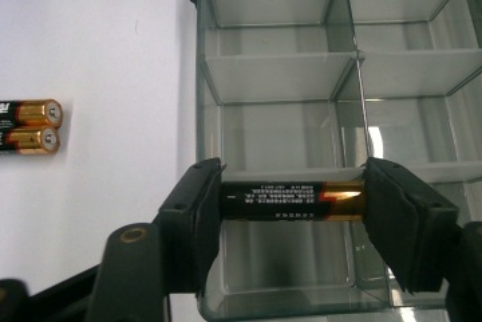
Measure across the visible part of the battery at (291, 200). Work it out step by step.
Actual size ≈ 1.1 cm
Edge pixels: (291, 183), (292, 220)
Size in the image = √((292 − 291)² + (220 − 183)²) = 37 px
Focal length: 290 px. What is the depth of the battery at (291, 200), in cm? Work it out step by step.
Depth = focal length × actual size / size in the image = 290 × 1.1 / 37 = 8.6 cm
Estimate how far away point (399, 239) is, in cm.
6.9
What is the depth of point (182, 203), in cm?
6.7
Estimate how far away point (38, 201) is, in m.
0.144
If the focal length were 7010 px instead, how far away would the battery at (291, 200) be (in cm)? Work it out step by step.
Depth = focal length × actual size / size in the image = 7010 × 1.1 / 37 = 208.4 cm
